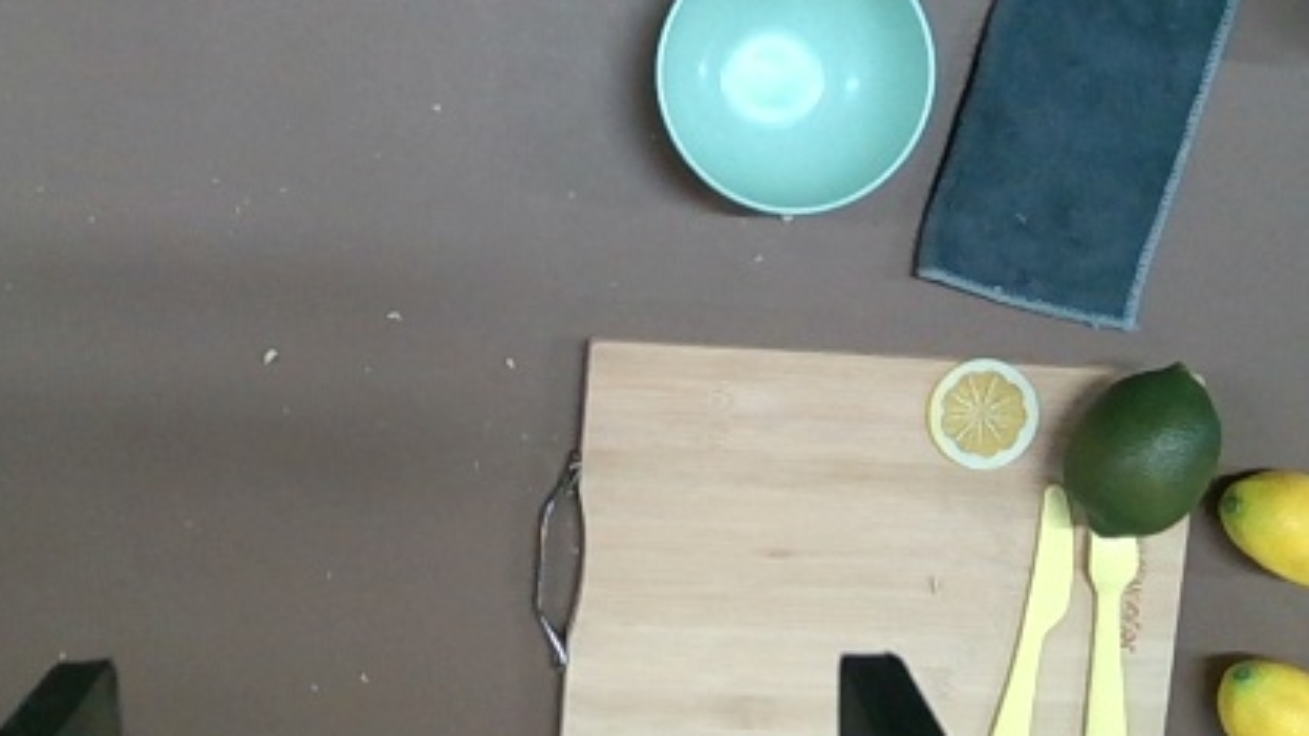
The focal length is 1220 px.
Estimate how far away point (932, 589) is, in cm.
64.0
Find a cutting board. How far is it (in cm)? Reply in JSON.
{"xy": [785, 526], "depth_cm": 63.3}
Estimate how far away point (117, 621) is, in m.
0.628
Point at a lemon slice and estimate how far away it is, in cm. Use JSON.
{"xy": [980, 404], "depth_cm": 63.2}
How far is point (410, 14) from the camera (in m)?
0.612
